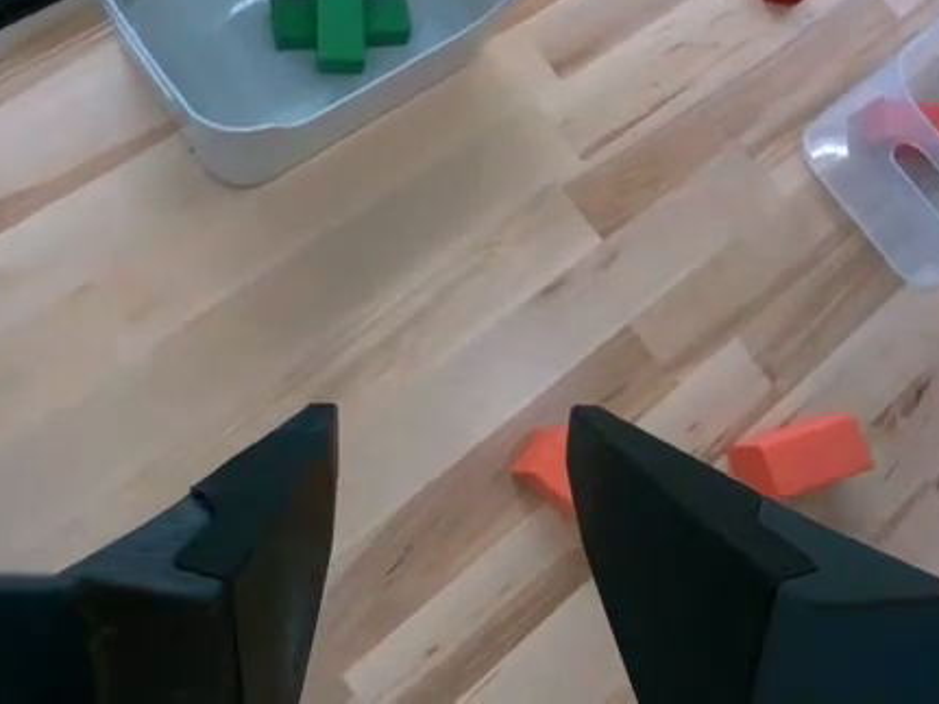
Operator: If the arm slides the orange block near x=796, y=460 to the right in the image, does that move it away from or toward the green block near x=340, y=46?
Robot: Away from.
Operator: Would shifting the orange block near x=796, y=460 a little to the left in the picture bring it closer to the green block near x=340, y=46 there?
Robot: Yes.
